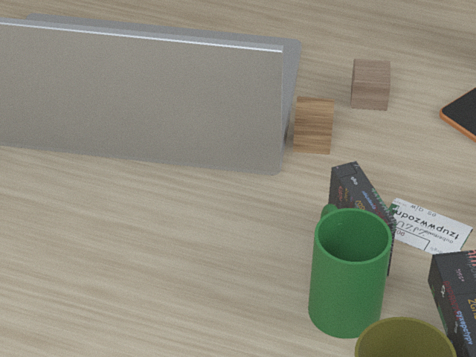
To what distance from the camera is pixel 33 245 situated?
1.202 metres

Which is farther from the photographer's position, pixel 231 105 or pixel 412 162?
pixel 412 162

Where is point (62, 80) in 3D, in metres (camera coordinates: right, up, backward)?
(-0.171, 0.095, -1.185)

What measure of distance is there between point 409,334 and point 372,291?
5.6cm

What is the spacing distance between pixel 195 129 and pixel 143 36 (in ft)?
0.477

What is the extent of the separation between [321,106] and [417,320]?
31.8cm

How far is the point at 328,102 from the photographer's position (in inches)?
50.72

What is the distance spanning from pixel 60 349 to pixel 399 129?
1.497 ft

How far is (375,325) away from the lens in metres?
1.038

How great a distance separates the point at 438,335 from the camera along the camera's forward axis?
1.034 meters

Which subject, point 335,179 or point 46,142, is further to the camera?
point 46,142

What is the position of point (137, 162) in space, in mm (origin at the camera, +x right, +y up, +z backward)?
(-106, 17, -1290)

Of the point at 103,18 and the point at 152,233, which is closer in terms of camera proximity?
the point at 152,233

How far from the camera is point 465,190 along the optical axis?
4.157 ft

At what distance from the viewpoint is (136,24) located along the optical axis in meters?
1.443

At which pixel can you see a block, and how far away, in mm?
(313, 125), 1276 mm

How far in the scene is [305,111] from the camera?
1.277 meters

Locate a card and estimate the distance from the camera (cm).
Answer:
(428, 228), 122.6 cm

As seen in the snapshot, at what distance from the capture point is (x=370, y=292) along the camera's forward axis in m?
1.085
